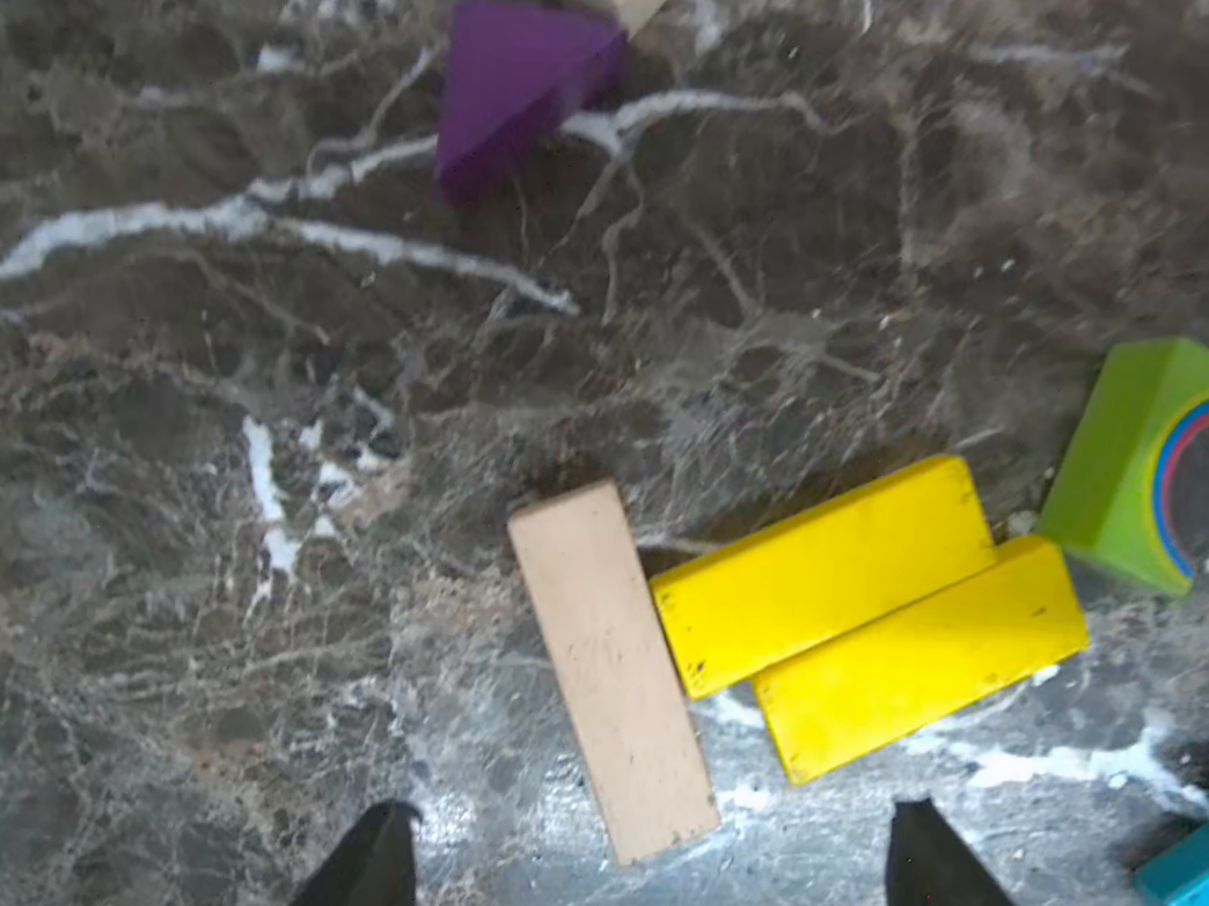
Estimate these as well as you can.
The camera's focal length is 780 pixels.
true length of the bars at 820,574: 4 inches
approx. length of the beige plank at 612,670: 4 inches
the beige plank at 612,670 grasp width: 1 inch
